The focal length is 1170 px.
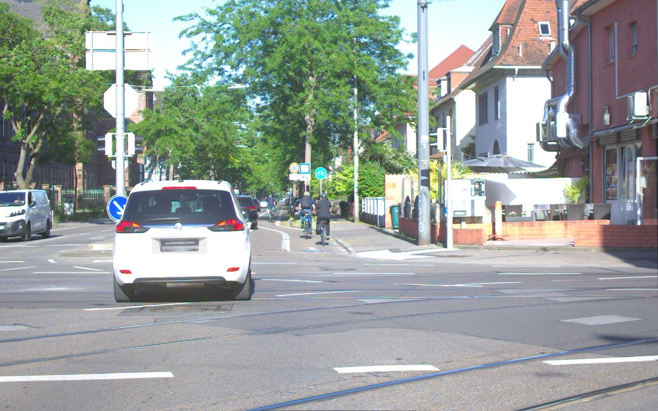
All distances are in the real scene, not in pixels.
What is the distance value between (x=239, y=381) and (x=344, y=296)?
306 inches

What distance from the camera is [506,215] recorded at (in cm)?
3258

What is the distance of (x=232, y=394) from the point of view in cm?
882

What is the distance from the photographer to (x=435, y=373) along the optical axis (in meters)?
9.88

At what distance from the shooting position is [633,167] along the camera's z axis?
36915 millimetres

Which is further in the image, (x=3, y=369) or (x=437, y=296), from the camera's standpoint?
(x=437, y=296)

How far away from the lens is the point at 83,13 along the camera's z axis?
64.9 metres

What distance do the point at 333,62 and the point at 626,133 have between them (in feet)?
93.9

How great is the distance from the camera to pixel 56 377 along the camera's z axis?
9486 millimetres

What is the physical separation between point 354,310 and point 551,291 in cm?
429

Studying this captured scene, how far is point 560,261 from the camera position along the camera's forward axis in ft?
88.3

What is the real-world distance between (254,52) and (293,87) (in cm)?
1498

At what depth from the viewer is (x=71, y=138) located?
235ft

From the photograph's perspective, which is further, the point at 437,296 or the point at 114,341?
the point at 437,296

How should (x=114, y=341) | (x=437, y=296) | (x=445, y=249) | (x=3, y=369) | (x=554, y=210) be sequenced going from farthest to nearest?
(x=554, y=210) → (x=445, y=249) → (x=437, y=296) → (x=114, y=341) → (x=3, y=369)

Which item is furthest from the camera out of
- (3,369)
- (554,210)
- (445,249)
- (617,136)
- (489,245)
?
(554,210)

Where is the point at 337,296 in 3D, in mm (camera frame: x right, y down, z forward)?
(149, 1359, 16948)

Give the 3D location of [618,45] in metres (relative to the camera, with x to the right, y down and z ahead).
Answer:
(9.33, -4.97, 37.57)

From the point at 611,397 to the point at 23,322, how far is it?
7211 millimetres

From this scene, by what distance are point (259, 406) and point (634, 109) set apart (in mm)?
29063

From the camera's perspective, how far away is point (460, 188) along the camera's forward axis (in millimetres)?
31835

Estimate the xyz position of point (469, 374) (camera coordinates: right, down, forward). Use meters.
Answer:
(1.21, 1.46, 9.96)

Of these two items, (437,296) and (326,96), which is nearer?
(437,296)
